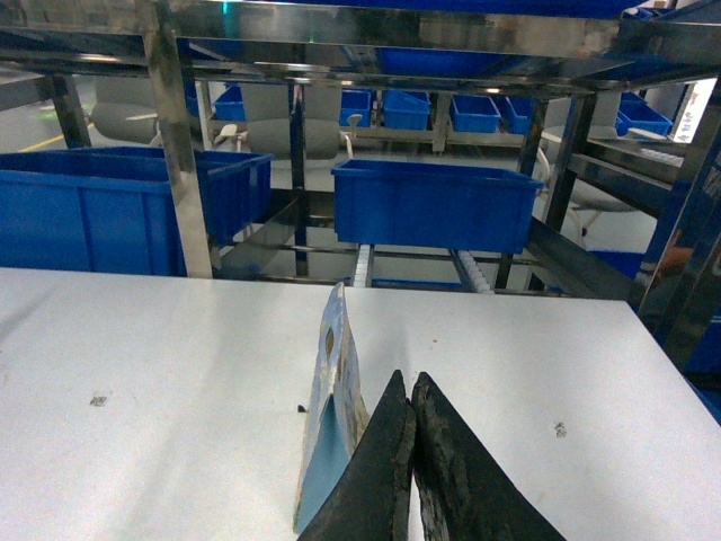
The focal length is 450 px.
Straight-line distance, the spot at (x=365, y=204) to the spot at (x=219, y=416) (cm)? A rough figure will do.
Best guess: 69cm.

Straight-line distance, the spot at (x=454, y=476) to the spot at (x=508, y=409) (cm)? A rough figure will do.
Best guess: 45cm.

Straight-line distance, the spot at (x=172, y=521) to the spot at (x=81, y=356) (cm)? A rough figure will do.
Best guess: 26cm.

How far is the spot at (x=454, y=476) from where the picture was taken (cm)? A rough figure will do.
It's about 7cm away.

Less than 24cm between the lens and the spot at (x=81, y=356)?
nope

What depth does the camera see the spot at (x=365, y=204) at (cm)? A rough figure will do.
I'd estimate 105cm.

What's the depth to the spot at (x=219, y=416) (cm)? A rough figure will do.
I'd estimate 46cm.

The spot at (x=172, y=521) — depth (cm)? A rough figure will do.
It's 36cm away.

